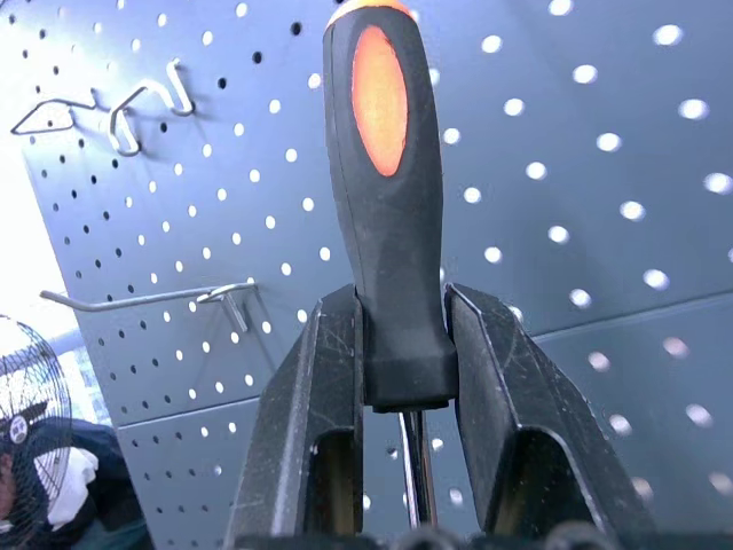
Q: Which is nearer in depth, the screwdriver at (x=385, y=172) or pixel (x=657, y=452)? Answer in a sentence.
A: Comparing the screwdriver at (x=385, y=172) and pixel (x=657, y=452), the smaller distance from the camera belongs to the screwdriver at (x=385, y=172).
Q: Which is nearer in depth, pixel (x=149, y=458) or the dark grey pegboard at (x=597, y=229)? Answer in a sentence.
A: Comparing pixel (x=149, y=458) and the dark grey pegboard at (x=597, y=229), the smaller distance from the camera belongs to the dark grey pegboard at (x=597, y=229).
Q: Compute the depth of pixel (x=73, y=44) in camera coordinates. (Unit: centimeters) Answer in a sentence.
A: Pixel (x=73, y=44) lies at roughly 30.2 cm from the camera.
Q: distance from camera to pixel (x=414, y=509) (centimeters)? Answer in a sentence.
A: Pixel (x=414, y=509) has a depth from the camera of 8.9 cm.
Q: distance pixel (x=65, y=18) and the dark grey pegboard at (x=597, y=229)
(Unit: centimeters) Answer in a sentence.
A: Pixel (x=65, y=18) and the dark grey pegboard at (x=597, y=229) sit about 35.7 cm from each other.
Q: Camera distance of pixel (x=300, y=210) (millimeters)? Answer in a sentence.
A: Relative to the camera, pixel (x=300, y=210) sits at a depth of 235 mm.
